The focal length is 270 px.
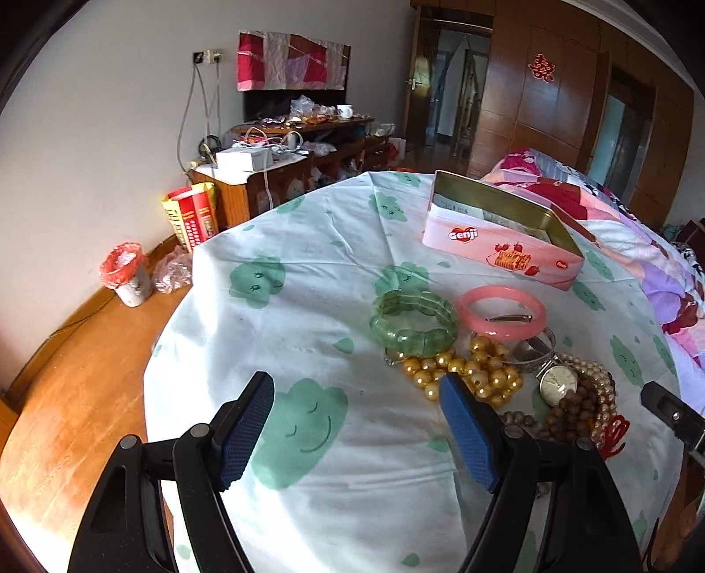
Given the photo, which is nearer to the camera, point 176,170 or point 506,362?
point 506,362

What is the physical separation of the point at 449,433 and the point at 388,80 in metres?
3.02

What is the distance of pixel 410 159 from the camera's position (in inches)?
111.42

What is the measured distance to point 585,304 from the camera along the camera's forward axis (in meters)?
0.24

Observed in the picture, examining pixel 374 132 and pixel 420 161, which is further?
pixel 420 161

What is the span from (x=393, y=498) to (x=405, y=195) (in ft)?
1.20

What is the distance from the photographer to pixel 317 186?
150.7 cm

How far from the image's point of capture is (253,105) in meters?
1.08

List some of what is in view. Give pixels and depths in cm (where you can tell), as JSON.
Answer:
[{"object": "silver bangle", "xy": [535, 348]}, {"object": "wristwatch", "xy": [558, 385], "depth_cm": 14.5}, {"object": "green stone bracelet", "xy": [413, 323]}, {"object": "white tablecloth", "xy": [309, 273], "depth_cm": 21.8}, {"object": "red knotted tassel", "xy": [614, 436]}, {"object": "pink bangle", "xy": [501, 311]}]

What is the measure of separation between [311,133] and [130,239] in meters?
1.15

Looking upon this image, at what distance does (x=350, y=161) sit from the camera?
5.501ft

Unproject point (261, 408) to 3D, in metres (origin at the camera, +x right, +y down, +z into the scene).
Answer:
(-0.037, 0.041, 0.097)

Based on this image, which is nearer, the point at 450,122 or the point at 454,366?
the point at 454,366

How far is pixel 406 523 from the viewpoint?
0.310ft

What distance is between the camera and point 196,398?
0.442ft

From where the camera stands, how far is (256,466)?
4.35 inches

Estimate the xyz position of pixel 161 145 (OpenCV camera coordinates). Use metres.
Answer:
(-0.928, -0.761, 0.880)

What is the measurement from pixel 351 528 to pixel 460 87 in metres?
4.77
